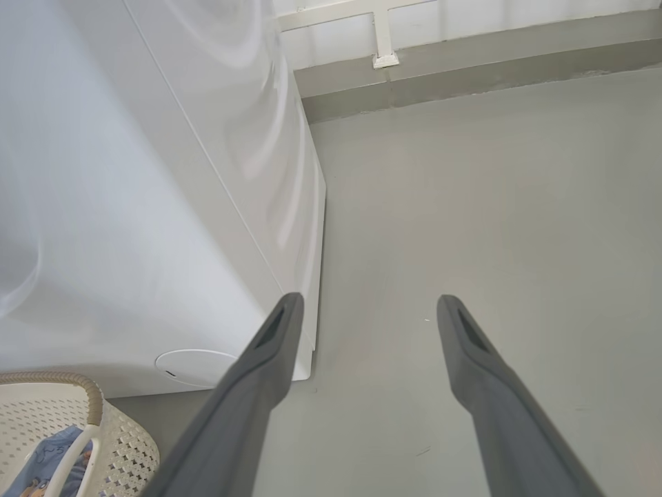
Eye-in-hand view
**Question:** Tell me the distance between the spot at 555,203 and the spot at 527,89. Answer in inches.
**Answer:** 16.5

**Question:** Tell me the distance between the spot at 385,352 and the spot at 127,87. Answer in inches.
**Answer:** 14.8

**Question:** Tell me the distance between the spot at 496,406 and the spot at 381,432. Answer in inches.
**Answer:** 13.8

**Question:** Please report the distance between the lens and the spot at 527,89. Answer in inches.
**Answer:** 30.0

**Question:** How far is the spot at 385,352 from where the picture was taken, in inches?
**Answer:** 16.9

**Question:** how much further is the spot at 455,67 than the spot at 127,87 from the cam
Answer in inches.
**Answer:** 23.4

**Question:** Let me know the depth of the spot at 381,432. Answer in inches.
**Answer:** 14.5

